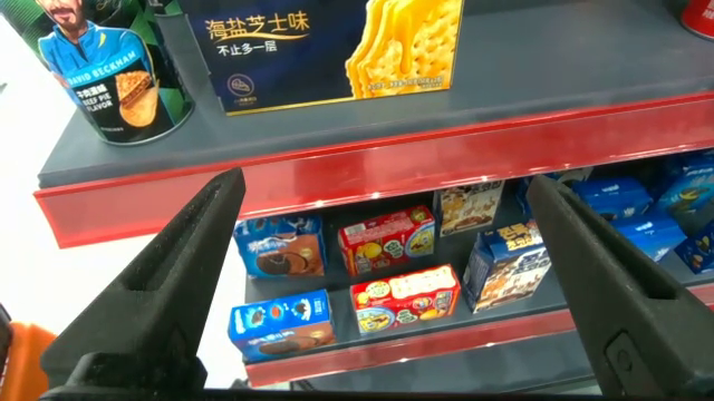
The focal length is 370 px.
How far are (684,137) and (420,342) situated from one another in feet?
1.343

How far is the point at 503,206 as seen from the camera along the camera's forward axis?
0.679m

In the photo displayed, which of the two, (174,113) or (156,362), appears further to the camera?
(174,113)

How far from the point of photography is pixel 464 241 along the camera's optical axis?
0.652 m

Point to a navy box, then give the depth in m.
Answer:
[324, 50], 0.223 m

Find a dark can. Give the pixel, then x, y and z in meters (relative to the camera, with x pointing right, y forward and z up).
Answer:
[112, 67], at (-0.137, 0.202, 0.077)

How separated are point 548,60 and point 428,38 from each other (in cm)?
11.3

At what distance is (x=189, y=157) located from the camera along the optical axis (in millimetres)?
229

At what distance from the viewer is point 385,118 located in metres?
0.238

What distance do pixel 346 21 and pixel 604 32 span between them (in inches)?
9.17

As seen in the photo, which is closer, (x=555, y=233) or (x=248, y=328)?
(x=555, y=233)

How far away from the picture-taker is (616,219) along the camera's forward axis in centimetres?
52.2

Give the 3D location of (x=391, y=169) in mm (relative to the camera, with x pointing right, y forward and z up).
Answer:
(23, 240, 23)

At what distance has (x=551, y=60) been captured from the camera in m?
0.275

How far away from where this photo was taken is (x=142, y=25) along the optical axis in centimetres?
20.3

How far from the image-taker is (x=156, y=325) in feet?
0.237

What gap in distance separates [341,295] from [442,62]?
0.438 metres

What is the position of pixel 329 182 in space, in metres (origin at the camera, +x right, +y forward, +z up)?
(-0.017, 0.238, 0.015)

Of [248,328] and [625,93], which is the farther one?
[248,328]
